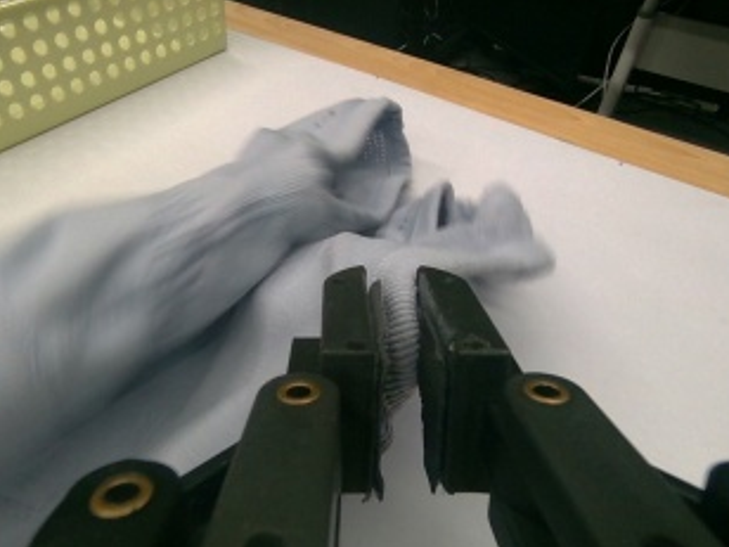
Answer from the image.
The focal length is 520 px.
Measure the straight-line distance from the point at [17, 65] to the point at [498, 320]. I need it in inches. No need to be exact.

Approximately 13 in.

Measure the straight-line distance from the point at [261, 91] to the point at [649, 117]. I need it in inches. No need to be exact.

Approximately 69 in.

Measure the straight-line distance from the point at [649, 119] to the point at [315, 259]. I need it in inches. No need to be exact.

Approximately 75 in.

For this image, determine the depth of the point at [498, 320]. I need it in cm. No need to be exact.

Looks like 25 cm.

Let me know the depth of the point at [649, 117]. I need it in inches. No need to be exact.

Depth: 69 in.

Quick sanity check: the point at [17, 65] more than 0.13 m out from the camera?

Yep

